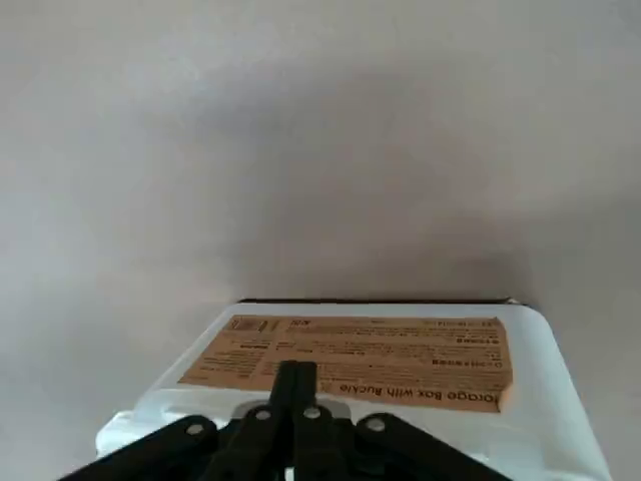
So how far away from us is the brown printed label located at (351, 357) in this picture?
0.184 m
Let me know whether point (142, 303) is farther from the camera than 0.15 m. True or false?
true
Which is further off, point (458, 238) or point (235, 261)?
point (235, 261)
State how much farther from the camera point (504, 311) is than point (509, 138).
0.028 m
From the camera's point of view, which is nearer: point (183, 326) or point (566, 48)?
point (566, 48)
